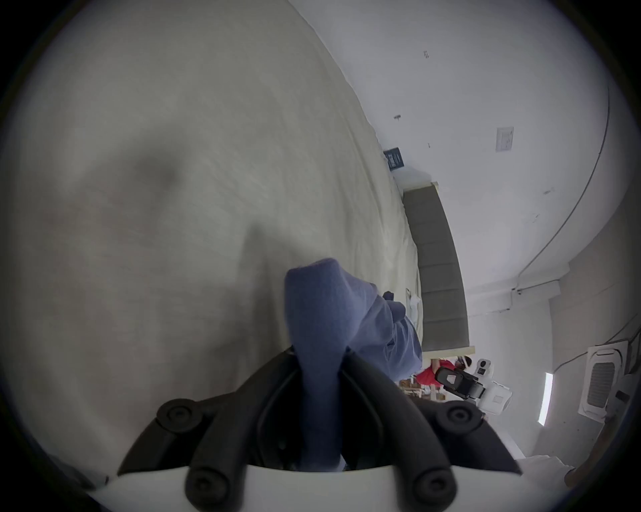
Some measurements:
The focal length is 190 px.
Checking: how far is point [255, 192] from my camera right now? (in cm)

The camera is separated from point [255, 192] by 11.0 centimetres.

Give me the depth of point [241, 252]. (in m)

Relative to the camera, point [241, 252] sits at a depth of 0.098 metres.

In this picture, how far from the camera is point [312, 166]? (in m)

The camera sees point [312, 166] at a depth of 0.179 metres.

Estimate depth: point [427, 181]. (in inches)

Point [427, 181] appears at a camera distance of 50.9 inches.

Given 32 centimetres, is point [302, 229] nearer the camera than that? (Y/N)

Y.

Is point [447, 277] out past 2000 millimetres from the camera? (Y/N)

N.

